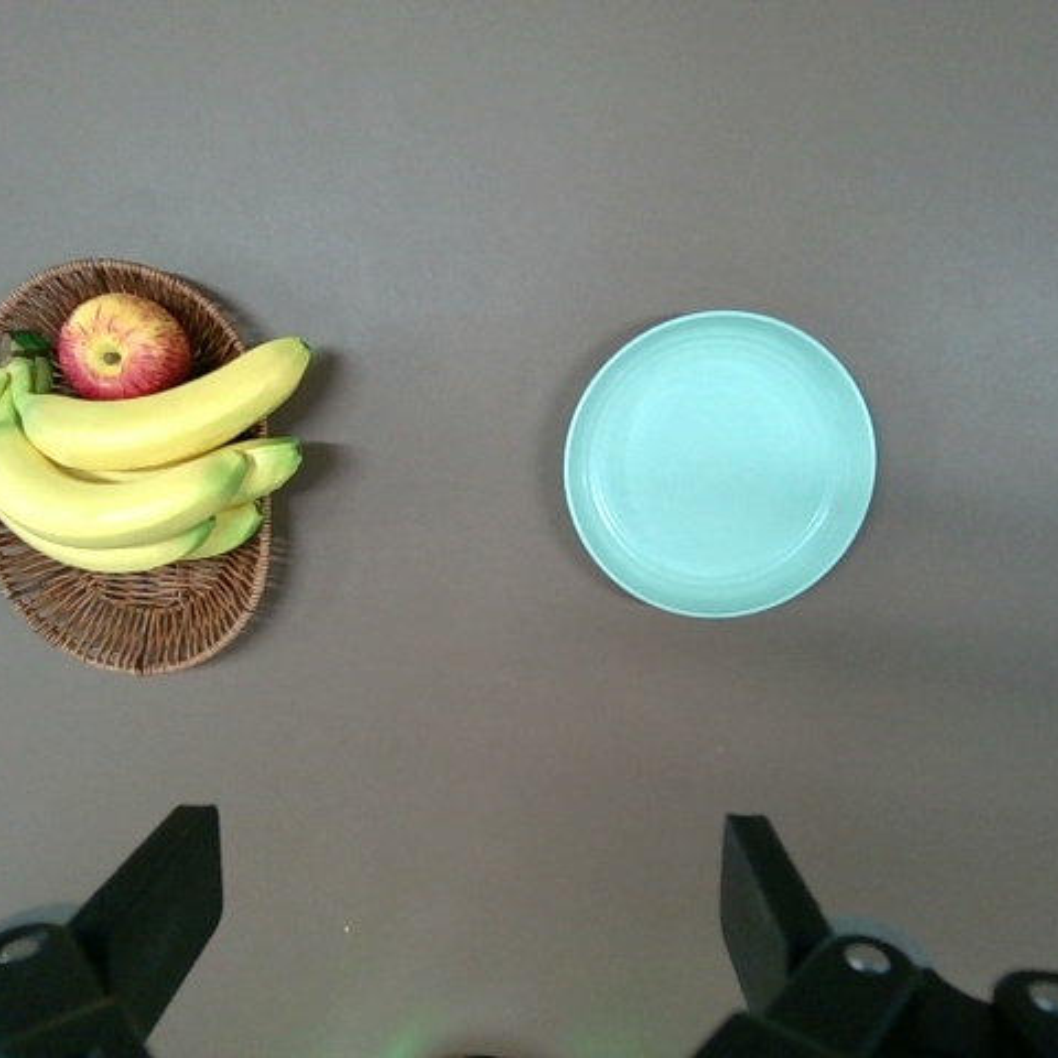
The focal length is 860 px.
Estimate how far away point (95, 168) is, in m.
0.56
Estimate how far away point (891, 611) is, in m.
0.58
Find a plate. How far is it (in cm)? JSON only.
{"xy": [719, 446], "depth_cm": 56.6}
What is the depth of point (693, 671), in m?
0.60
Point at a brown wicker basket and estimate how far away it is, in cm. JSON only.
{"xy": [164, 618], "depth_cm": 61.0}
